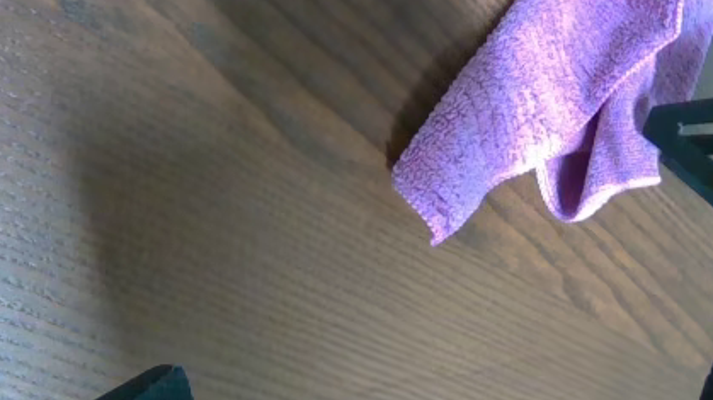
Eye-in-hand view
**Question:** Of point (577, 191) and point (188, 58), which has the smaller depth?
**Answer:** point (188, 58)

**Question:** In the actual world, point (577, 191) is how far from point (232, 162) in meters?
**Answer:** 0.170 meters

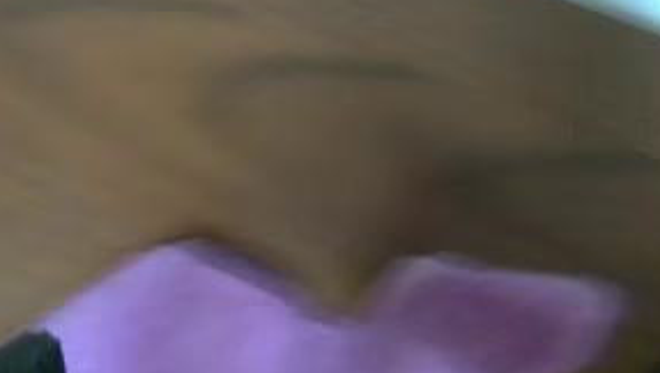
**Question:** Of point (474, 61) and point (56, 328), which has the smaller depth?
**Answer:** point (56, 328)

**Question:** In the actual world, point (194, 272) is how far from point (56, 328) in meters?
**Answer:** 0.047 meters

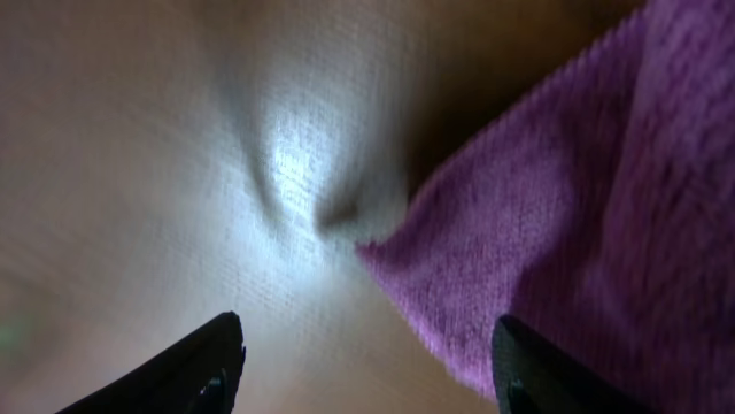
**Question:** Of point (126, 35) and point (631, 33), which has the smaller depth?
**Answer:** point (631, 33)

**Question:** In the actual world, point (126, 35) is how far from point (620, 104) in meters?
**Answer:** 0.126 meters

